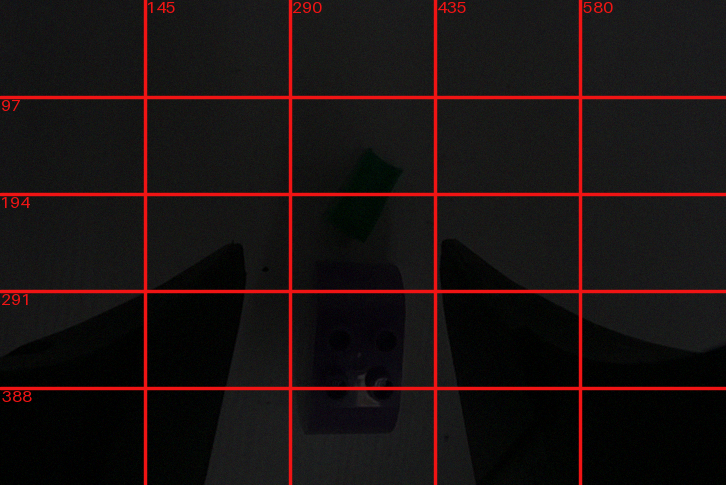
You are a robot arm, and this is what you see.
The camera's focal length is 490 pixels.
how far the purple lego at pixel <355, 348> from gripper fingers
My estimate: 3.9 cm.
